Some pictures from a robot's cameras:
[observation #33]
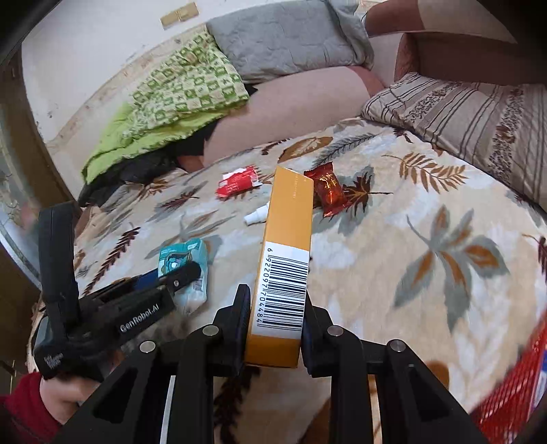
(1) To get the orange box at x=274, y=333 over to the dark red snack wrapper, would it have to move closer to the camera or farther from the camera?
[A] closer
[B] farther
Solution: [B]
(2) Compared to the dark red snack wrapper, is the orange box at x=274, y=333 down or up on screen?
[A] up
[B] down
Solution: [B]
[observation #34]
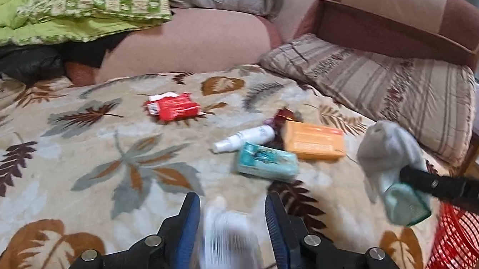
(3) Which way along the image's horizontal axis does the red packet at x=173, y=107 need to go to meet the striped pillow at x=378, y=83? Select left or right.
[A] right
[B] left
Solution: [A]
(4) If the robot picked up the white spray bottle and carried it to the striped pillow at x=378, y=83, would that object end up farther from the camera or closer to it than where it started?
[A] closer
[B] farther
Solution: [B]
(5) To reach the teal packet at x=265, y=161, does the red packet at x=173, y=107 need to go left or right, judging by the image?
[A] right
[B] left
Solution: [A]
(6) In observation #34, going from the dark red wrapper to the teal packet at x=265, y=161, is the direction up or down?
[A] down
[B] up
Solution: [A]
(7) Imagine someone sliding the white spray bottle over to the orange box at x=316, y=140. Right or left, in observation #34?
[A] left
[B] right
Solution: [B]
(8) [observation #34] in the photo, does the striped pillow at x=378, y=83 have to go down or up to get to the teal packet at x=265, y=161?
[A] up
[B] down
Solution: [B]
